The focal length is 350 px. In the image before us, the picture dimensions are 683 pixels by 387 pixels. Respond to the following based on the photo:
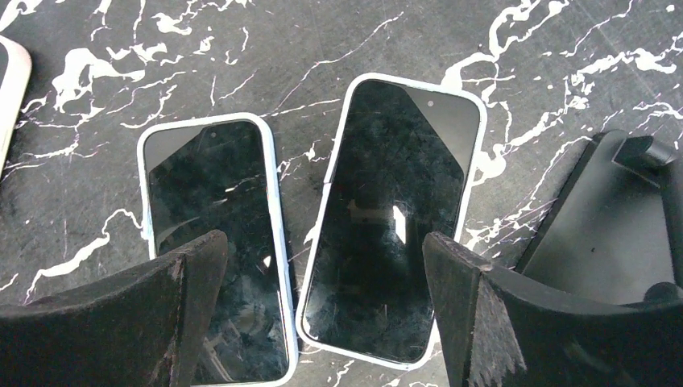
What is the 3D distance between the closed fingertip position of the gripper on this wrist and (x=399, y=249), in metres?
0.055

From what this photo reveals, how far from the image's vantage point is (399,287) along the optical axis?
188 mm

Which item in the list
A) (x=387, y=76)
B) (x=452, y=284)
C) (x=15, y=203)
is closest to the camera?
(x=452, y=284)

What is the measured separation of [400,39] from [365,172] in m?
0.078

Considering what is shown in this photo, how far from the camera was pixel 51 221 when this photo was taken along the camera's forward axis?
0.210 metres

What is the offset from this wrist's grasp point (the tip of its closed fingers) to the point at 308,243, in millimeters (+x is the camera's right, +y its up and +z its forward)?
(-11, -9, 52)

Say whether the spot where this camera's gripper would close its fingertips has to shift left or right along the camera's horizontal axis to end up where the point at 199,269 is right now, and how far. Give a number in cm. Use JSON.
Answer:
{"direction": "left", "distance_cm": 4.1}

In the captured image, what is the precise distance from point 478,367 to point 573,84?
0.170m

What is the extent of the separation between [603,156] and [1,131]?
338 mm

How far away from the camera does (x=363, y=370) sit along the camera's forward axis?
201mm

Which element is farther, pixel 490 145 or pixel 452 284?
pixel 490 145

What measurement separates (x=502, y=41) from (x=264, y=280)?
18.5 centimetres

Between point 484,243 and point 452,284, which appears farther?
point 484,243

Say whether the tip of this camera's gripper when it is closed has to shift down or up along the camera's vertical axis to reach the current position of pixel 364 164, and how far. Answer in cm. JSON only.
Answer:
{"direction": "up", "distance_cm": 3.5}

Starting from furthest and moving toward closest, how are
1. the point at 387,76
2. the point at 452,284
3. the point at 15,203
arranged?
1. the point at 15,203
2. the point at 387,76
3. the point at 452,284

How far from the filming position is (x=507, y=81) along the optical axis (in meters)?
0.192

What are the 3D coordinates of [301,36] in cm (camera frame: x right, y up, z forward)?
(-2.3, 9.1, 19.8)

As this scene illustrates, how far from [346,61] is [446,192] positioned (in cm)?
9.2

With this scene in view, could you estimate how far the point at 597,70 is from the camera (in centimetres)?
18.9

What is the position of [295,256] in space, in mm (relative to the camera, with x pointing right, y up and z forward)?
(-27, -34, 201)

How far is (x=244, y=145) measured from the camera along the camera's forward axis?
190 millimetres

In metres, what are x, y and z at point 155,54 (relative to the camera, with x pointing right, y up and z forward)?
(-0.109, 0.084, 0.203)

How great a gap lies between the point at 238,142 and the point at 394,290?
0.382ft

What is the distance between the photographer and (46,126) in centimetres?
20.9

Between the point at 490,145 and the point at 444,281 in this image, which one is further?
the point at 490,145

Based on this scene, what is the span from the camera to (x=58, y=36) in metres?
0.207

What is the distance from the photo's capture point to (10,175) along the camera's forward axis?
0.211 metres
